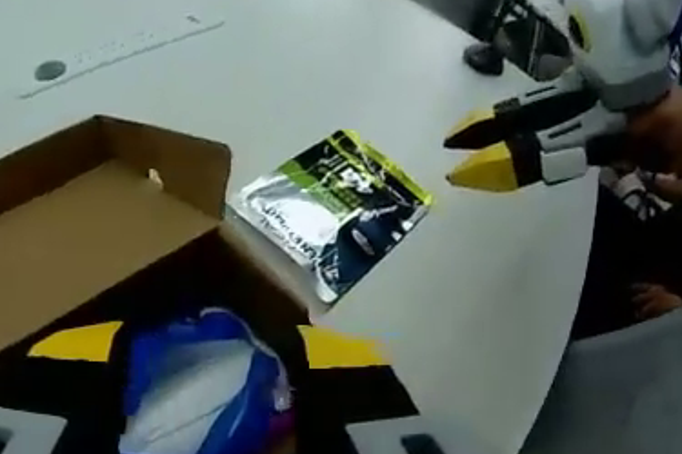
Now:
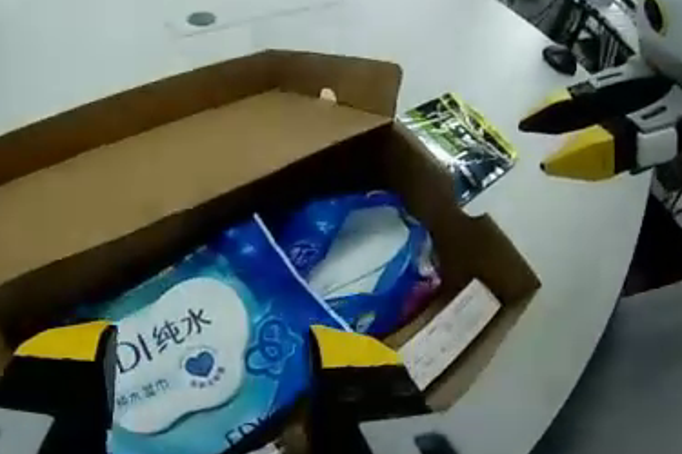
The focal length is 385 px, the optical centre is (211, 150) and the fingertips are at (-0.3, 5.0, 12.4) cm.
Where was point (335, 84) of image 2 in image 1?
[161, 165]
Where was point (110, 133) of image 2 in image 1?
out of view
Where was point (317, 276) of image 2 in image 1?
[137, 423]
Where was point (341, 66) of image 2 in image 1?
[165, 142]
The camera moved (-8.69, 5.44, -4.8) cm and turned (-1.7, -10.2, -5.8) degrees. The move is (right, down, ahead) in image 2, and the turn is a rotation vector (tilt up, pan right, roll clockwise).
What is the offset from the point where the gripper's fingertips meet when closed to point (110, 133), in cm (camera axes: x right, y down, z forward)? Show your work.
Same point in image 1: out of view, so can't triangulate
Depth: about 31.8 cm
Right of the camera: about -8.6 cm
Down from the camera: about -1.4 cm
From the fingertips = (right, down, depth) - fingertips = (-8.6, -1.4, 31.8) - (-0.3, 5.0, 12.4) = (-8.3, -6.4, 19.4) cm
Would the fingertips close on that exact spot? no
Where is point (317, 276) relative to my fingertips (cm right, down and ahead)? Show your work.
Same point in image 1: (137, 423)
Lens distortion: too large to triangulate
Depth: about 21.1 cm
Right of the camera: about 6.2 cm
Down from the camera: about 7.4 cm
From the fingertips = (right, down, depth) - fingertips = (6.2, 7.4, 21.1) - (-0.3, 5.0, 12.4) = (6.5, 2.4, 8.7) cm
Would the fingertips close on that exact spot? no
